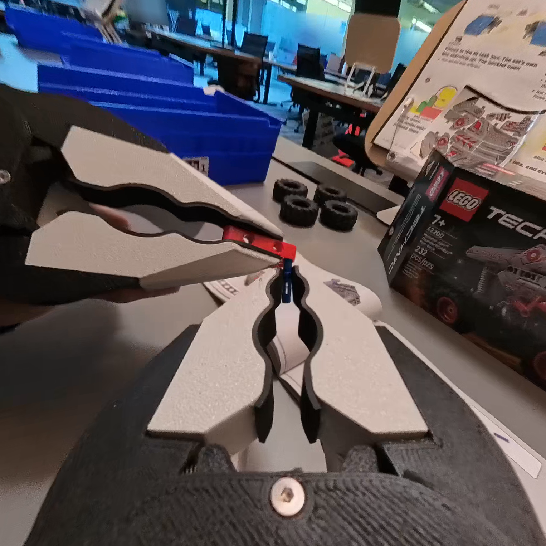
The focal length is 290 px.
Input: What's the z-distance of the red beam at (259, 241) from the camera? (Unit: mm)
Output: about 145 millimetres
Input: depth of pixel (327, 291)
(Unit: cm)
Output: about 11.1 centimetres
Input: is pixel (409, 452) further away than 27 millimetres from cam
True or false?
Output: true
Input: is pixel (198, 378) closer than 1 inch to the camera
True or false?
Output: false
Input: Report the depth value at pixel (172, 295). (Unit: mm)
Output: about 263 millimetres
